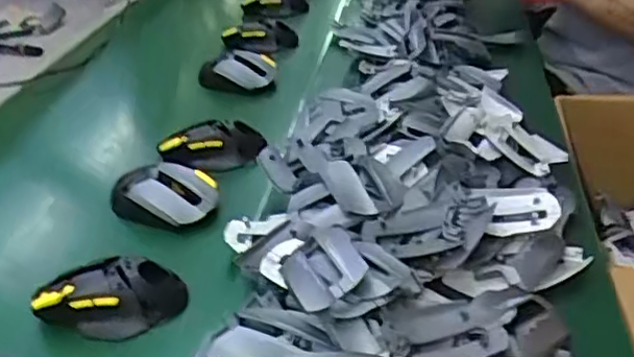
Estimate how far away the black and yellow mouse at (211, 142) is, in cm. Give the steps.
Endpoints: (156, 146), (267, 145)
Real size ≈ 12.1 cm
Apparent size = √((267 − 156)² + (146 − 145)²) = 111 px
Focal length ≈ 670 px
Depth = focal length × real size / apparent size = 670 × 12.1 / 111 = 73.0 cm
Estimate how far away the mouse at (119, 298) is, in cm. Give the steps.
Endpoints: (43, 321), (179, 276)
Real size ≈ 11.1 cm
Apparent size = √((179 − 43)² + (321 − 276)²) = 143 px
Depth = focal length × real size / apparent size = 670 × 11.1 / 143 = 52.0 cm
